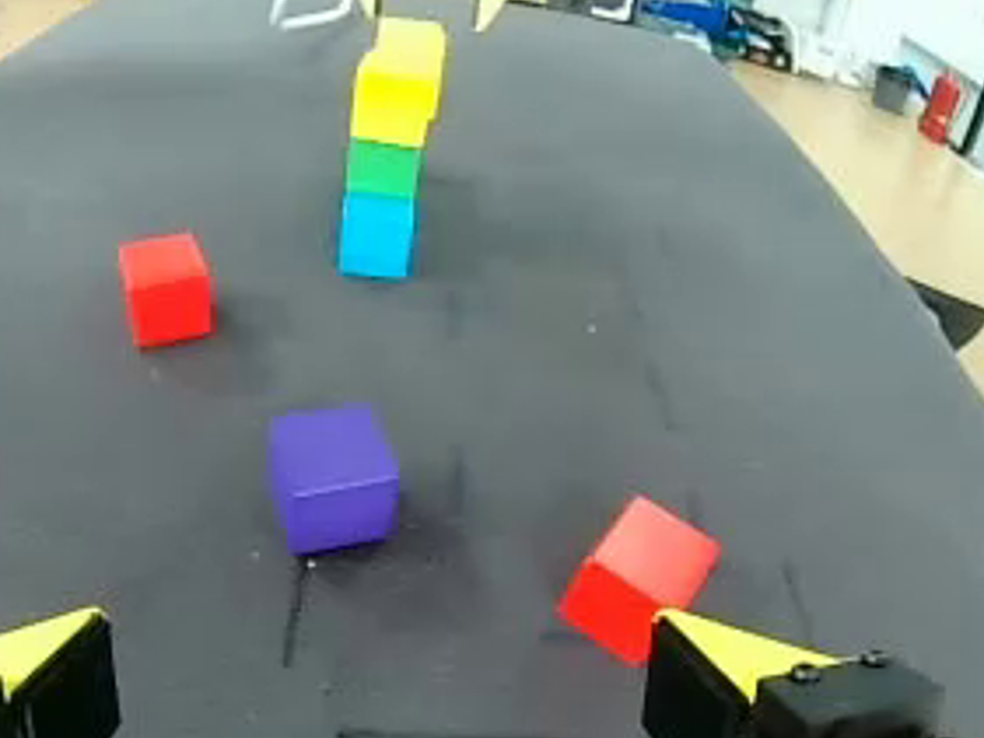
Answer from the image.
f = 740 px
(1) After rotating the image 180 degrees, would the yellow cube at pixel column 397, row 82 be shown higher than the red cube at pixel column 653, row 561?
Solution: no
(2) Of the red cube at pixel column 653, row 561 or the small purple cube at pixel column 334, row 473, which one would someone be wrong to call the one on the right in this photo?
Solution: the small purple cube
